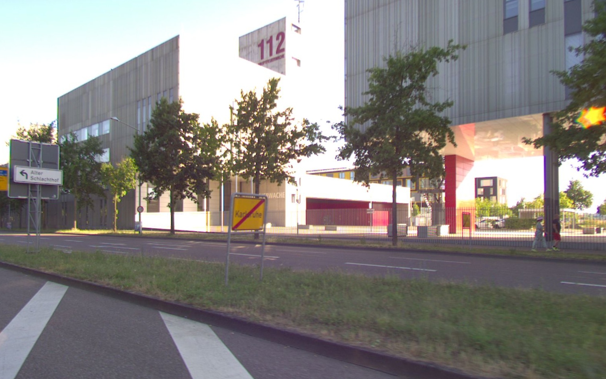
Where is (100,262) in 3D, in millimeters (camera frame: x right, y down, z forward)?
(-5998, 2080, 11576)

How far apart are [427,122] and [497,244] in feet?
30.0

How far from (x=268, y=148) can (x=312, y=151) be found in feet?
9.41

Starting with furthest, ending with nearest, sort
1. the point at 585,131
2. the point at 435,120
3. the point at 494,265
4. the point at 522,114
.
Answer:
the point at 522,114 > the point at 435,120 > the point at 585,131 > the point at 494,265

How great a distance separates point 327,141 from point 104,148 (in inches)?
1665

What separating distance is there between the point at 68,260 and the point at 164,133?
69.6 feet

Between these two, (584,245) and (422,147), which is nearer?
(422,147)

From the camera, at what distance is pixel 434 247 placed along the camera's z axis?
2121 centimetres

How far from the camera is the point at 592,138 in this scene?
49.2 ft

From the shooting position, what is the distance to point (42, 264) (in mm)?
10628

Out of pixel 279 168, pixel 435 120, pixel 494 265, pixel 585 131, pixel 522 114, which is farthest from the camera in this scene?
pixel 279 168

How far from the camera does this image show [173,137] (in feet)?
99.5

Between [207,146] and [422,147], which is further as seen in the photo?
[207,146]

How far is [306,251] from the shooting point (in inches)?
741

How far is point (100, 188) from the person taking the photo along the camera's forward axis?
39961 millimetres

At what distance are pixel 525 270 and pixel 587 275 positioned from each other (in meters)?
1.43

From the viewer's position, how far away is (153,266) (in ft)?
32.7

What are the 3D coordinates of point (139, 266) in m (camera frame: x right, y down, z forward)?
(-4.33, 1.96, 10.38)

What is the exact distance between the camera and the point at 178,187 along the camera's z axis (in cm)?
3434

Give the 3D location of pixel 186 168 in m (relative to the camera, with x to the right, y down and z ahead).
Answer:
(-10.64, -1.85, 36.56)

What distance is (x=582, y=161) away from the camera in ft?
58.5

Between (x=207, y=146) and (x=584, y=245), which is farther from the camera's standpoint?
(x=207, y=146)

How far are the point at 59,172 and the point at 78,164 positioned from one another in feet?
110
